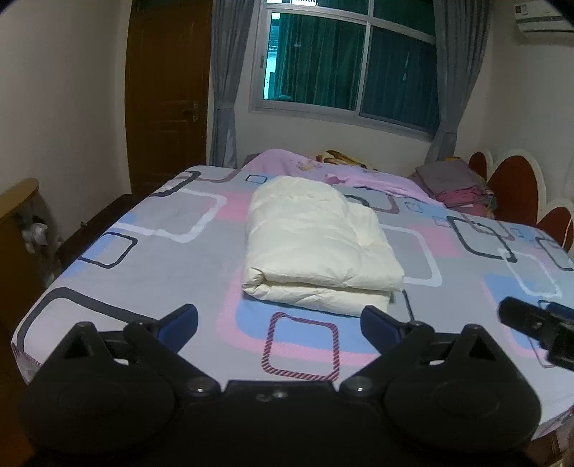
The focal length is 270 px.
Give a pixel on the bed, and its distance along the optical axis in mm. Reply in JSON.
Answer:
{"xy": [172, 266], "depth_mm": 452}

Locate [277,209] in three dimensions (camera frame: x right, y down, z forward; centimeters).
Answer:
(-0.9, -6.3, 48.5)

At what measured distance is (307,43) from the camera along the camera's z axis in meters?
1.666

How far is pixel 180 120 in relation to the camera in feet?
6.307

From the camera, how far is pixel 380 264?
1.327 feet

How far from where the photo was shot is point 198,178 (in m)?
0.803

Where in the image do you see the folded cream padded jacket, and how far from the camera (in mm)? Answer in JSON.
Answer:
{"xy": [319, 248], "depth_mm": 398}

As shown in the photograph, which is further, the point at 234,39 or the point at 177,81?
the point at 177,81

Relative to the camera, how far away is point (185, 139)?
200.4 cm

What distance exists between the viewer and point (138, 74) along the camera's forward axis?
1.706m

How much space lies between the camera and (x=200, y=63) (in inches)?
66.20

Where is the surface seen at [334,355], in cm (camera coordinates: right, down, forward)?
(7.2, 15.3, 34.1)

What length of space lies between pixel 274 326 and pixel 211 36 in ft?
7.100

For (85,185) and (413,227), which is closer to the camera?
(413,227)

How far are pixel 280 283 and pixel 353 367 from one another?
0.531ft

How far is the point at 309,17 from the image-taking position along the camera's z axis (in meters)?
1.534

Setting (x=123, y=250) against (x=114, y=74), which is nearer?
(x=123, y=250)

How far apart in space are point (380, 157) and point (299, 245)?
1.958 metres

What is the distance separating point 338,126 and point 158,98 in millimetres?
1511
